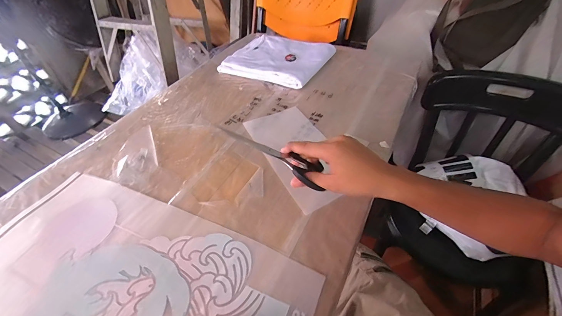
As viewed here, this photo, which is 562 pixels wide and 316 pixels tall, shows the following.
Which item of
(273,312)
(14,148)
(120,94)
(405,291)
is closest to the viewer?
(273,312)

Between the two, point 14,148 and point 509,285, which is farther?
point 14,148

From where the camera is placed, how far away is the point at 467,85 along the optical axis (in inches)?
28.15

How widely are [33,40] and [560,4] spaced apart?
2574mm

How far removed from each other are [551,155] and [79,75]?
2680 mm

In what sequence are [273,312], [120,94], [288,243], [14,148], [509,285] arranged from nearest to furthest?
[273,312]
[288,243]
[509,285]
[120,94]
[14,148]

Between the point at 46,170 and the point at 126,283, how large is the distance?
0.307 m

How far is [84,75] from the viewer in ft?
6.569

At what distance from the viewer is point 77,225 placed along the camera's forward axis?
1.293 ft

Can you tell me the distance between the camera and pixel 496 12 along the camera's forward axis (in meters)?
0.733

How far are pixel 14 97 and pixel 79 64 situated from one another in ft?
1.634

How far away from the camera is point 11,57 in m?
1.763

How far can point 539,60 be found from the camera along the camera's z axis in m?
0.685

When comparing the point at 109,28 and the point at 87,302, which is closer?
the point at 87,302

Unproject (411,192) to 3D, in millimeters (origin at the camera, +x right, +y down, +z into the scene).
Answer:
(164, 43, 328)

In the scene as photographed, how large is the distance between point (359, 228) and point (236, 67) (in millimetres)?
523

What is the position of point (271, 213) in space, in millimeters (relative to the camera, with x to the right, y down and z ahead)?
(-15, 85, 404)

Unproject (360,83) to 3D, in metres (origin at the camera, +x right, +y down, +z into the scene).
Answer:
(0.189, -0.176, 0.622)

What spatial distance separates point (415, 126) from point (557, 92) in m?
0.323

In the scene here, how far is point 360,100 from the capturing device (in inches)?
22.79

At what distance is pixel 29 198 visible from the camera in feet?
1.450

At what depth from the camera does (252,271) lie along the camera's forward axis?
0.344 meters
